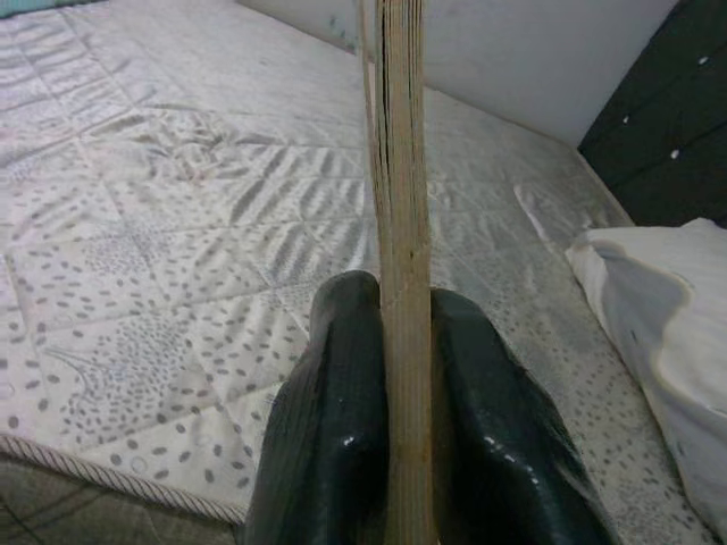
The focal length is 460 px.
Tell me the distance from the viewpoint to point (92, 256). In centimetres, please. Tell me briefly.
In camera coordinates, point (92, 256) has a depth of 39.3 cm.

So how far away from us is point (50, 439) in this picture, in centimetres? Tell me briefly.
Point (50, 439) appears at a camera distance of 27.4 cm.

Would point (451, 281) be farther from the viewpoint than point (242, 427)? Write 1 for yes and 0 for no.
1

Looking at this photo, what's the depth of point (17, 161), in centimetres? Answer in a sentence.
Seen from the camera, point (17, 161) lies at a depth of 45.2 cm.

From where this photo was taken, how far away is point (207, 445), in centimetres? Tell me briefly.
The picture puts point (207, 445) at a depth of 30.5 cm.

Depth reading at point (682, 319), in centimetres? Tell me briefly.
The camera is separated from point (682, 319) by 50.7 cm.

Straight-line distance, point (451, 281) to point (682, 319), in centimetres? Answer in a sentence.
The actual distance between point (451, 281) and point (682, 319) is close to 25.6 cm.

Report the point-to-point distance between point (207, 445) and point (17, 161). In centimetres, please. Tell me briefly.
As the crow flies, point (207, 445) to point (17, 161) is 35.8 cm.

